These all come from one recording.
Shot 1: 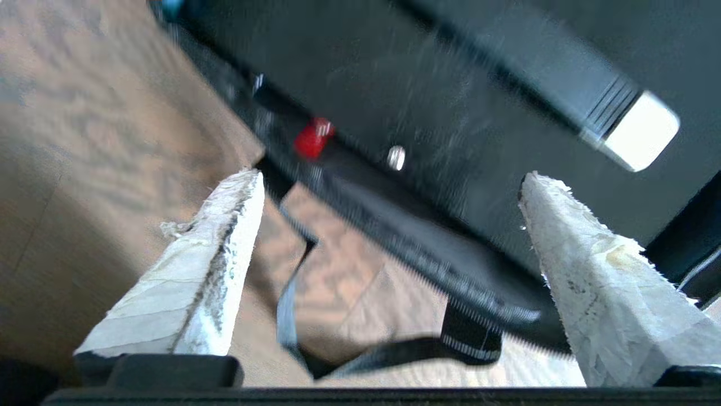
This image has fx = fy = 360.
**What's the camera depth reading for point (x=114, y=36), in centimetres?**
33.1 cm

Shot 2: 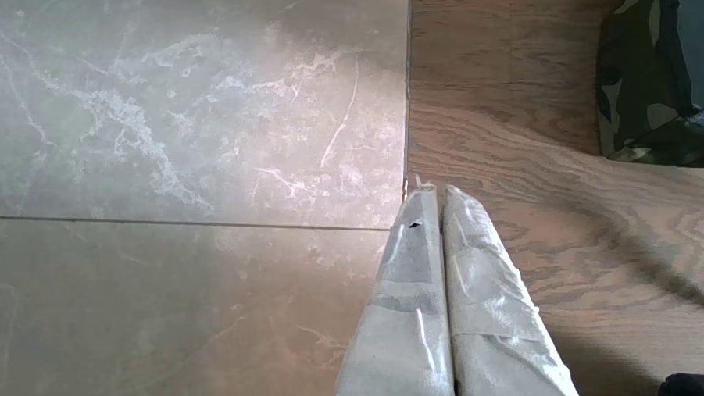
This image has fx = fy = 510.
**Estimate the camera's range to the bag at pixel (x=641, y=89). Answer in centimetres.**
52.1 cm

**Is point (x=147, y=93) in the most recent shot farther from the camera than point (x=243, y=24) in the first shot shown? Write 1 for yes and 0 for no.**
1

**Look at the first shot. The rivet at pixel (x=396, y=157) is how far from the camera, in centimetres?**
17.9 cm

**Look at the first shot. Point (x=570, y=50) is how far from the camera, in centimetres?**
15.3 cm

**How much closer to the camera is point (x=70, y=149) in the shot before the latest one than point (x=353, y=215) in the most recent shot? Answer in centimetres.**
27.3 cm

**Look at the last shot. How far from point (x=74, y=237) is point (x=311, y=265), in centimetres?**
29.4 cm

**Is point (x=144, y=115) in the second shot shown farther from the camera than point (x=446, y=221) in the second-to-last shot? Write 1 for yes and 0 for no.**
1

